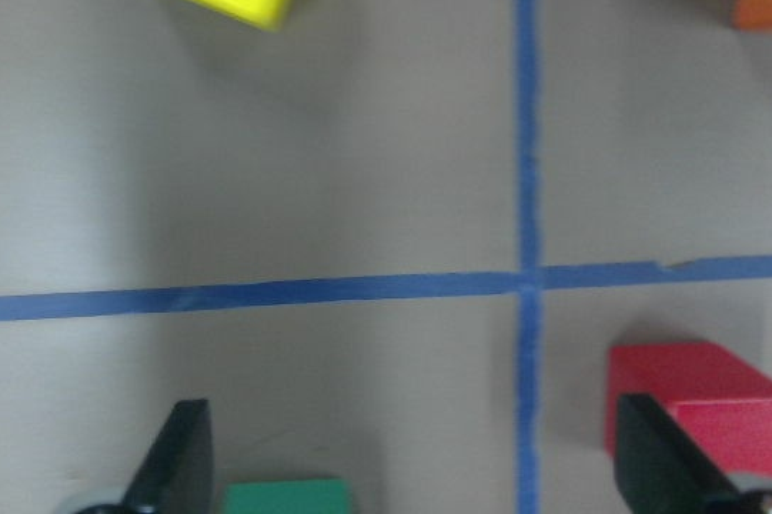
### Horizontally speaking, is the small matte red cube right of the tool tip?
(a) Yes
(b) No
a

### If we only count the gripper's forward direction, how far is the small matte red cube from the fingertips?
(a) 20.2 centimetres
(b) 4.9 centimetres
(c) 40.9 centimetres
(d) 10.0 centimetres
d

